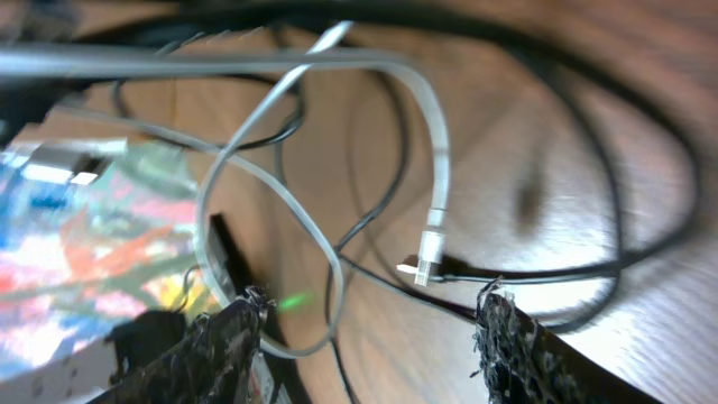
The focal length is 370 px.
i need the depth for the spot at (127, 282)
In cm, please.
108.3 cm
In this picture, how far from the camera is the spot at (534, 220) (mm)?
161 mm
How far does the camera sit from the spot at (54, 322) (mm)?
1035 mm
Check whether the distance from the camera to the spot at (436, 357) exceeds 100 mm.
yes
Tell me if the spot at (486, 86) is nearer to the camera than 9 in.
yes
